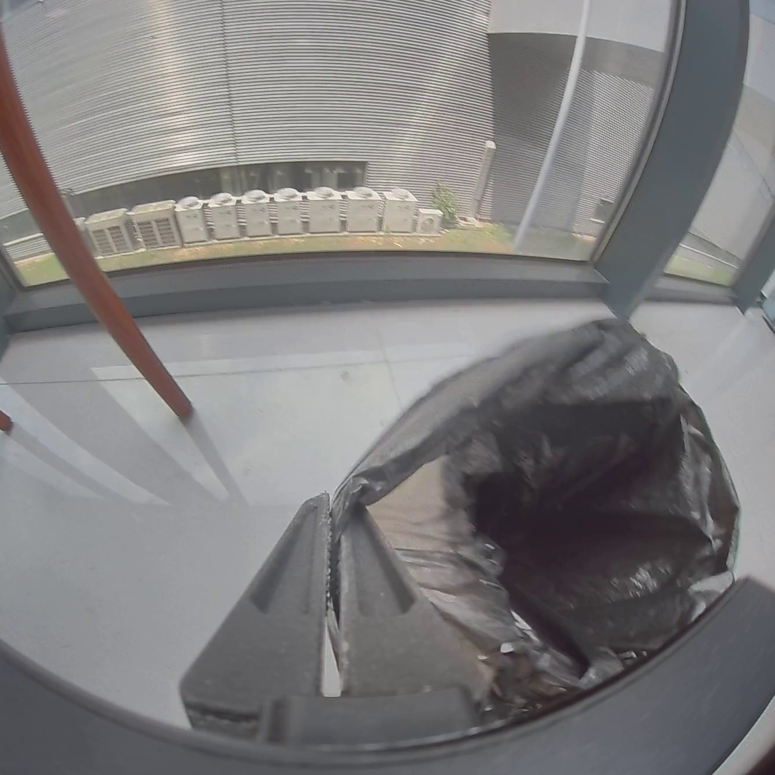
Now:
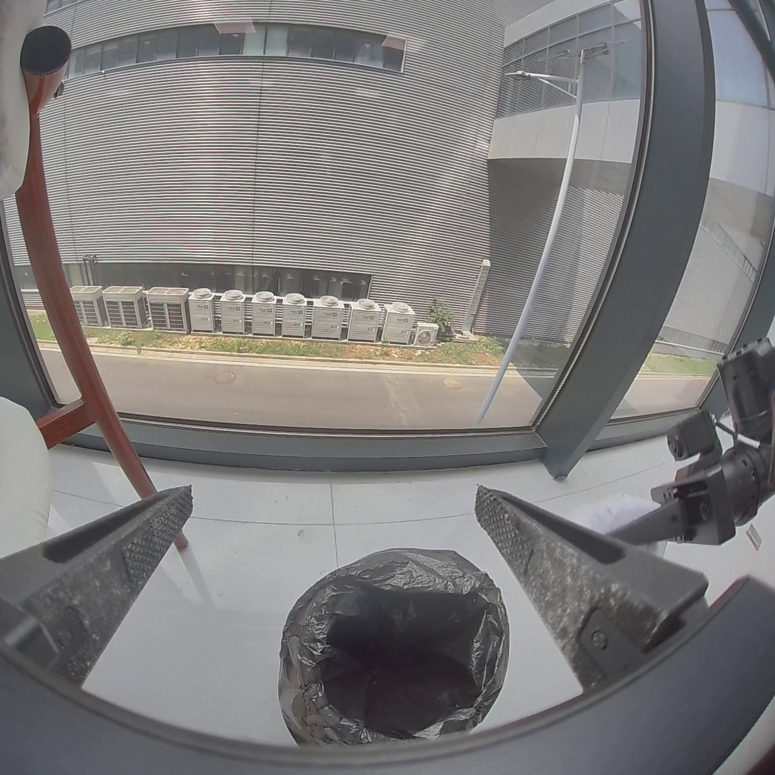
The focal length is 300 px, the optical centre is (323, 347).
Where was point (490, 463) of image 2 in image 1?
[547, 296]
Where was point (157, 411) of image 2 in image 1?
[140, 259]
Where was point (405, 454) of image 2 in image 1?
[459, 276]
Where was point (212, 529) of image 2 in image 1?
[227, 385]
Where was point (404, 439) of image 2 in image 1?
[454, 261]
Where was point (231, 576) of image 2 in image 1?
[258, 442]
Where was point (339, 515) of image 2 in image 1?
[391, 350]
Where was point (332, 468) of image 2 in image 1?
[371, 298]
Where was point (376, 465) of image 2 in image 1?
[425, 291]
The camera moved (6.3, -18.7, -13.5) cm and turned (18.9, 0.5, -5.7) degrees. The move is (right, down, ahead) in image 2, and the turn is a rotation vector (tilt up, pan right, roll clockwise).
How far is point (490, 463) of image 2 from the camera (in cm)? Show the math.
Match in image 1: (547, 296)
Lens distortion: too large to triangulate
Depth by eye ≈ 72.9 cm
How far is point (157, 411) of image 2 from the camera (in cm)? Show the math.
Match in image 1: (140, 259)
Lens distortion: too large to triangulate
Depth by eye ≈ 67.6 cm
